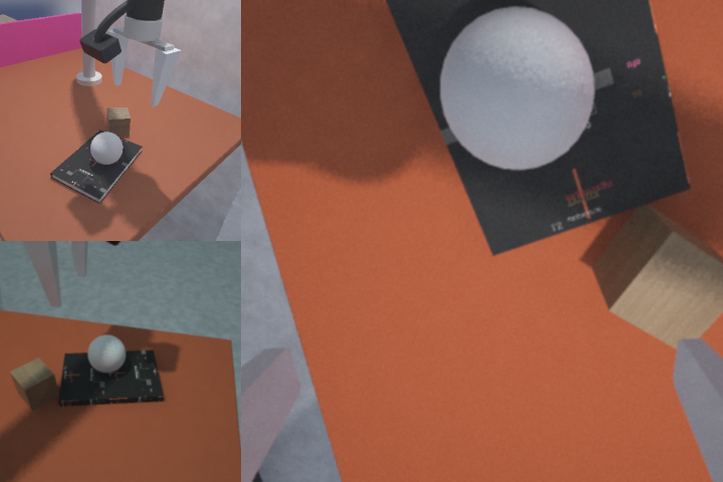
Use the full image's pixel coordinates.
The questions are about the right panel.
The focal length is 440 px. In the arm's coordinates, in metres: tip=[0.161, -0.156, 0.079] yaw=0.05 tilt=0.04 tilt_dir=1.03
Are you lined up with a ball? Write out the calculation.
Ball: pixel (517, 87)
Going straight down, the gripper lands at: (499, 201)
Error right in the picture ≈ 0.011 m
Error up in the picture ≈ 0.063 m
Picture right, in the arm's axes = (cos(yaw), sin(yaw)) = (cos(0.05), sin(0.05)) = (0.999, 0.050)
Picture up, in the arm's axes = (-sin(yaw), cos(yaw)) = (-0.050, 0.999)
Move = error right × picture right + error up × picture up = 0.011 × (0.999, 0.050) + 0.063 × (-0.050, 0.999) = (0.008, 0.063) m
Target = tip + move = (0.161, -0.156) + (0.008, 0.063) = (0.169, -0.093) m
Distance to move = √(0.008² + 0.063²) = 0.064 m
Lined up (within 0.02 m)? 0.064 ≥ 0.02, so no
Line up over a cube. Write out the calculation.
Cube: pixel (666, 277)
Going straight down, the gripper lands at: (499, 201)
Error right in the picture ≈ 0.084 m
Error up in the picture ≈ -0.032 m
Picture right, in the arm's axes = (cos(yaw), sin(yaw)) = (cos(0.05), sin(0.05)) = (0.999, 0.050)
Picture up, in the arm's axes = (-sin(yaw), cos(yaw)) = (-0.050, 0.999)
Move = error right × picture right + error up × picture up = 0.084 × (0.999, 0.050) + (-0.032) × (-0.050, 0.999) = (0.086, -0.028) m
Target = tip + move = (0.161, -0.156) + (0.086, -0.028) = (0.247, -0.184) m
Distance to move = √(0.086² + (-0.028)²) = 0.090 m
Lined up already (within 0.02 m)? 0.090 ≥ 0.02, so no
